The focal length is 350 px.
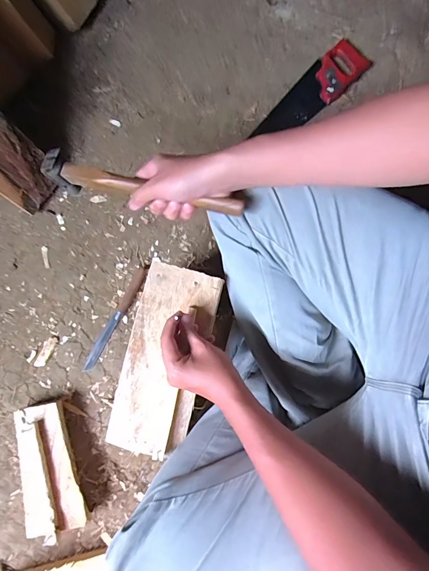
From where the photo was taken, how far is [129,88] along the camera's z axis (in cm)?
78.9

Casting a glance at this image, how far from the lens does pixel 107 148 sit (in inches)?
29.48

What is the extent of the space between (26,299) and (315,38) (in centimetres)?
84.0

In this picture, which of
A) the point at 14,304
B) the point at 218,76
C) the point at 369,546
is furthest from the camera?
the point at 218,76

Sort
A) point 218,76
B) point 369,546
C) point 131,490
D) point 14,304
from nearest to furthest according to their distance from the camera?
point 369,546
point 131,490
point 14,304
point 218,76

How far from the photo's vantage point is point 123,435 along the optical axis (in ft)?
1.650

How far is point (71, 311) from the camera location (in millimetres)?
662

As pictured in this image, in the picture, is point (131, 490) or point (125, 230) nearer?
point (131, 490)

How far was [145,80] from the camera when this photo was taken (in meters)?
0.787

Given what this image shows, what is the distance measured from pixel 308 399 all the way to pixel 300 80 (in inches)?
25.50

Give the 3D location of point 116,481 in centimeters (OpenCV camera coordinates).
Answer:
(-16.8, 33.8, 60.0)

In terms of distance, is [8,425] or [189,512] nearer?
[189,512]

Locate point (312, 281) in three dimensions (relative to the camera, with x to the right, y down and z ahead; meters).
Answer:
(0.129, -0.005, 0.458)

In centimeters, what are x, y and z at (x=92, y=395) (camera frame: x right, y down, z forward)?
(-21.9, 19.7, 62.9)

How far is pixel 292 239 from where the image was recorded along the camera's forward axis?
0.444 metres

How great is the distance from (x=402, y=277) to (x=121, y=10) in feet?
2.935

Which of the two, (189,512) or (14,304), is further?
(14,304)

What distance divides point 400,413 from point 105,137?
0.738 metres

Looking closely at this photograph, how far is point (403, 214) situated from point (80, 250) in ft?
1.836

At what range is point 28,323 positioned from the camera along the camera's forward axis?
0.660 metres

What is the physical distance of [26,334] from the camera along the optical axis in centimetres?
65.6

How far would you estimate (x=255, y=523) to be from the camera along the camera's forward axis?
37.9 centimetres

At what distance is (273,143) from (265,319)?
0.242 m
